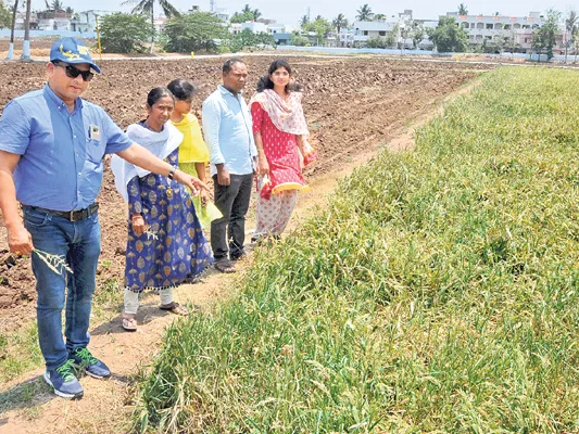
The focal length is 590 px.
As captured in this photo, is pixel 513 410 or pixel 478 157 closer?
pixel 513 410

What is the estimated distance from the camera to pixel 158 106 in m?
3.90

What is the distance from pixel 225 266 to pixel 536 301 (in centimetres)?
252

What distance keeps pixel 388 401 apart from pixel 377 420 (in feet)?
0.87

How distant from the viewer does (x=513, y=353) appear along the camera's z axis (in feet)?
9.75

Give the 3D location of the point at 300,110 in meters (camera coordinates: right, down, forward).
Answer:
(0.10, -0.96, 5.30)

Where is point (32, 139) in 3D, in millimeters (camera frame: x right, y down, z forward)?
(-1248, -377, 2894)

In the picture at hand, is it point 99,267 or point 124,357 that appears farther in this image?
point 99,267

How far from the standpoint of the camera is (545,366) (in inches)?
114

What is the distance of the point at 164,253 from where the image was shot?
4080 mm

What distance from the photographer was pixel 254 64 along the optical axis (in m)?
36.3

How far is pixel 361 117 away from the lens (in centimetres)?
1494

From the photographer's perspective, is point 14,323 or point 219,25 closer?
point 14,323

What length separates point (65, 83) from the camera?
2.93 m

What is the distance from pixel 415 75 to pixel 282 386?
3078 centimetres

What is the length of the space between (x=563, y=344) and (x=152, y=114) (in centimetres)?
284

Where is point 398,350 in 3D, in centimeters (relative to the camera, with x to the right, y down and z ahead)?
(57, 70, 310)

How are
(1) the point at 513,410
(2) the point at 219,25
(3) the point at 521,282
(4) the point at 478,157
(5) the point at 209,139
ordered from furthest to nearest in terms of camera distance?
(2) the point at 219,25, (4) the point at 478,157, (5) the point at 209,139, (3) the point at 521,282, (1) the point at 513,410

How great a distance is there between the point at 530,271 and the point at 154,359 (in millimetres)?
2701

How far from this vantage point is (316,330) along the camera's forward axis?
130 inches

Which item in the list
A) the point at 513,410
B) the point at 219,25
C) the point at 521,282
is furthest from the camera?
the point at 219,25

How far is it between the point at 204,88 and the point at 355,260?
16317mm

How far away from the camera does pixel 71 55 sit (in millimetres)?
2892
